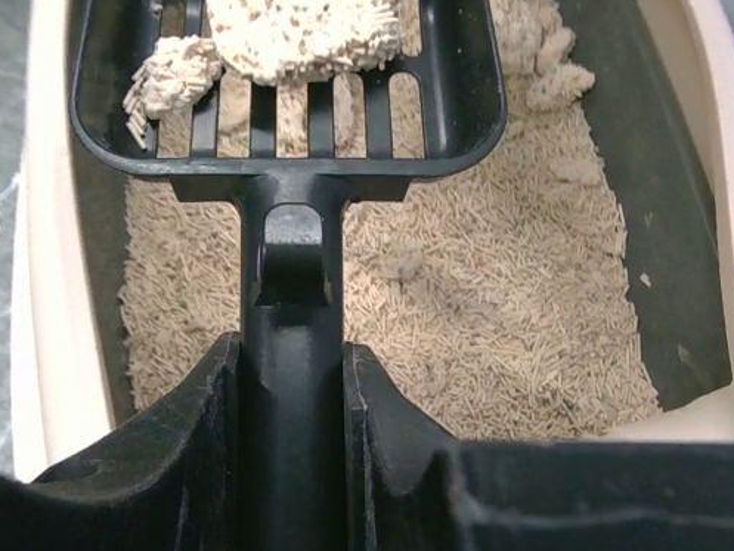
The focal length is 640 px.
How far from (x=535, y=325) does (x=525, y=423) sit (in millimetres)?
44

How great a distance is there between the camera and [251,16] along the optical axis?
0.163 meters

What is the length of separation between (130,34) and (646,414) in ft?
0.835

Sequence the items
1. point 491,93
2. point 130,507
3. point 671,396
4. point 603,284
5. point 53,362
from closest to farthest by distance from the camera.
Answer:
1. point 130,507
2. point 491,93
3. point 53,362
4. point 671,396
5. point 603,284

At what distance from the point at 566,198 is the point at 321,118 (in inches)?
7.09

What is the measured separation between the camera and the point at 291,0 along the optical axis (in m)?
0.165

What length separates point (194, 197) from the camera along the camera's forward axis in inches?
5.83

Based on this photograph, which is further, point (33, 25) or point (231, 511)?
point (33, 25)

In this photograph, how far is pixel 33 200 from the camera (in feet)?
0.646

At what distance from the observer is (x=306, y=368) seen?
12.5cm

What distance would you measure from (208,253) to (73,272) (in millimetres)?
95

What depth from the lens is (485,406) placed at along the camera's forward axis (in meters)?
0.280

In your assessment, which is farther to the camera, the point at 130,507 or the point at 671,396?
the point at 671,396

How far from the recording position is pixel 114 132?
0.151 meters

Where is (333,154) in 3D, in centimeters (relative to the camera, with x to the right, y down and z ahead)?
(-0.9, -3.0, 16.0)

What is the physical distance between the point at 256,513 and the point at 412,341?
17.9 cm

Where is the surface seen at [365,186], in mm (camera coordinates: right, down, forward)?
(-1, -20, 146)

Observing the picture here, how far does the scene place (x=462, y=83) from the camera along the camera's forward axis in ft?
0.555

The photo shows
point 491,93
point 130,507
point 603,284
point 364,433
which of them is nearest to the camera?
point 130,507

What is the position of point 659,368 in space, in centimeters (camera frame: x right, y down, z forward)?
(12.9, 4.1, 29.1)

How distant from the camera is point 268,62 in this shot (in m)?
0.161

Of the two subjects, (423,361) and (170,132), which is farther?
(423,361)

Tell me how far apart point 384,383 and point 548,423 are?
18.6cm
